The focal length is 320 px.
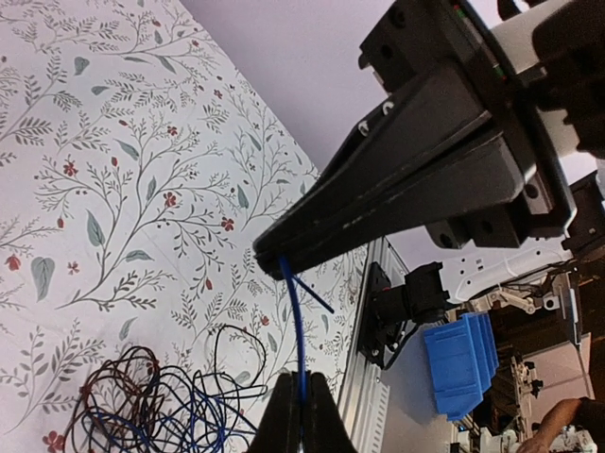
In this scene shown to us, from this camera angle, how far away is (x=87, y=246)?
221mm

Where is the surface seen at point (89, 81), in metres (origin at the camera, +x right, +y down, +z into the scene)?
(-0.220, -0.148, 0.267)

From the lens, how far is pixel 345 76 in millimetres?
523

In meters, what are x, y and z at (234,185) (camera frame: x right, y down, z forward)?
(-0.080, -0.046, 0.394)

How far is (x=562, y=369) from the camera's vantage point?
243.1 cm

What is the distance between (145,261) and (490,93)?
0.27 m

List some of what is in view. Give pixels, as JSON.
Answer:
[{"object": "blue cable", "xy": [300, 326]}]

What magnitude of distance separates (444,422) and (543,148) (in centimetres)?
78.8

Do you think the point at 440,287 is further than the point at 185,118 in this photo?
Yes

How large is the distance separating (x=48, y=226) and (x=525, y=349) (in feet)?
13.65

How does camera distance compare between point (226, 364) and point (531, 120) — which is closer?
point (531, 120)

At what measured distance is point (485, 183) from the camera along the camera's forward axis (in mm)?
81

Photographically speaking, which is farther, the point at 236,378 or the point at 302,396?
the point at 236,378

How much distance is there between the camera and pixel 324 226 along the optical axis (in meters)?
0.09

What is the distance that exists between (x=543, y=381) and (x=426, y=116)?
3.87 m

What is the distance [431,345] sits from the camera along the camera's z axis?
0.66m

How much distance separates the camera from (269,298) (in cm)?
36.4

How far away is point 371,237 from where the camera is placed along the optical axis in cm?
8.7
